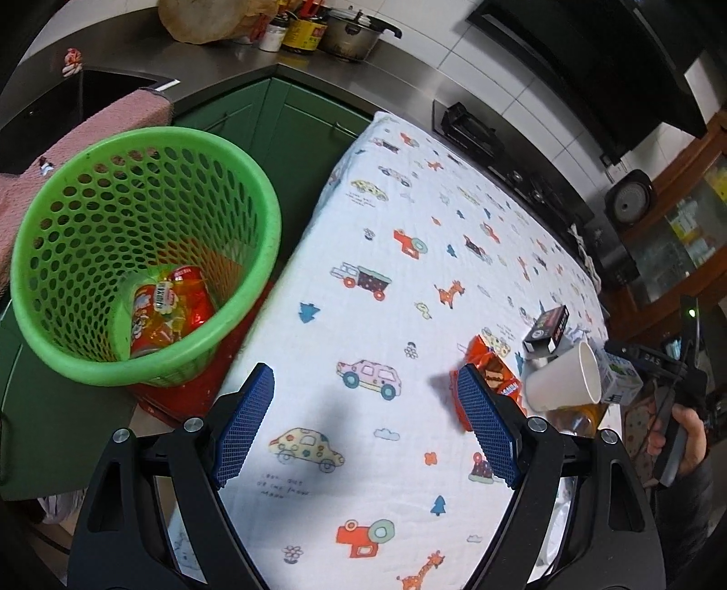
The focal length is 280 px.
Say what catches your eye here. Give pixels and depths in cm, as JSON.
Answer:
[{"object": "green basket", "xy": [150, 363], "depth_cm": 12.5}, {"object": "table", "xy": [409, 254], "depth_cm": 29.8}]

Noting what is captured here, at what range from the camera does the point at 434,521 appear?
164mm

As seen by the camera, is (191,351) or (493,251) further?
(493,251)

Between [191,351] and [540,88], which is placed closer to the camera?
[191,351]

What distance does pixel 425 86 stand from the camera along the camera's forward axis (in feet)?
2.858

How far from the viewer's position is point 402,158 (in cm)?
41.6

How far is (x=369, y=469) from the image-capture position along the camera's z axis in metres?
0.169

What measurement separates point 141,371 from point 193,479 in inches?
4.47

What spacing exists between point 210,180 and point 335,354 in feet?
0.773

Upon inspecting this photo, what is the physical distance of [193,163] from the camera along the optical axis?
24.7 cm

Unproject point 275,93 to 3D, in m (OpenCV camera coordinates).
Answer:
(-0.233, -0.516, 0.559)

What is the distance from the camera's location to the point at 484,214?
1.492 ft

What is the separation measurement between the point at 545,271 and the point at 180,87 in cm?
76.5

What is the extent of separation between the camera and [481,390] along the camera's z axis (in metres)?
0.093

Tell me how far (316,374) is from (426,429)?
3.98 inches

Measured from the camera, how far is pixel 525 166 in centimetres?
101.5

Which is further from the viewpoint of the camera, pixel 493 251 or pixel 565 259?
pixel 565 259

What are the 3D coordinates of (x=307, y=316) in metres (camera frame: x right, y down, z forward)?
(-0.044, 0.017, 0.209)
